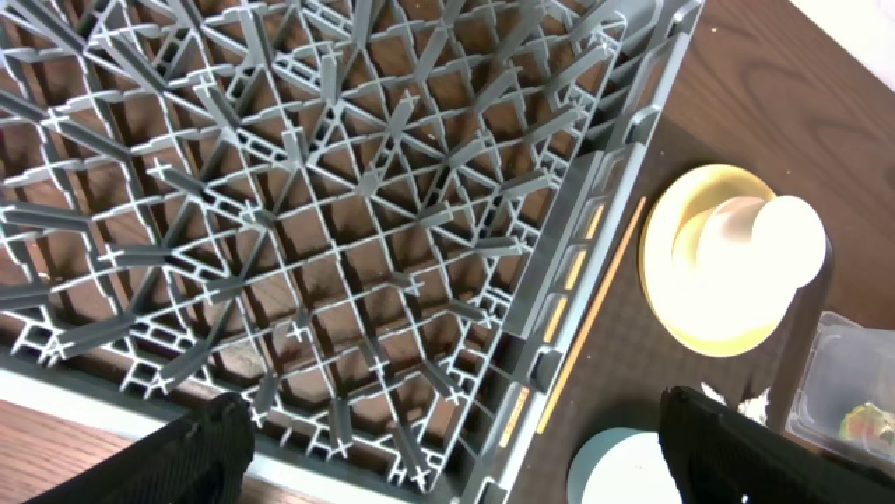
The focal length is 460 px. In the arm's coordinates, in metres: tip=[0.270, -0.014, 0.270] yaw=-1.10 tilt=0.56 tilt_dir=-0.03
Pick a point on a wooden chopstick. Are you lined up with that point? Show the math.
Wooden chopstick: at (635, 217)
Going straight down, the gripper lands at: (348, 305)
Error right in the picture ~ 0.265 m
Error up in the picture ~ 0.078 m
Picture right, in the arm's axes = (cos(yaw), sin(yaw)) = (cos(-1.10), sin(-1.10)) = (0.454, -0.891)
Picture up, in the arm's axes = (-sin(yaw), cos(yaw)) = (0.891, 0.454)
Move = error right * picture right + error up * picture up = 0.265 * (0.454, -0.891) + 0.078 * (0.891, 0.454) = (0.190, -0.201) m
Goal = tip + move = (0.270, -0.014) + (0.190, -0.201) = (0.460, -0.215) m
Length of the move = sqrt(0.190**2 + (-0.201)**2) = 0.277 m
Lined up (within 0.02 m)? 0.277 >= 0.02, so no
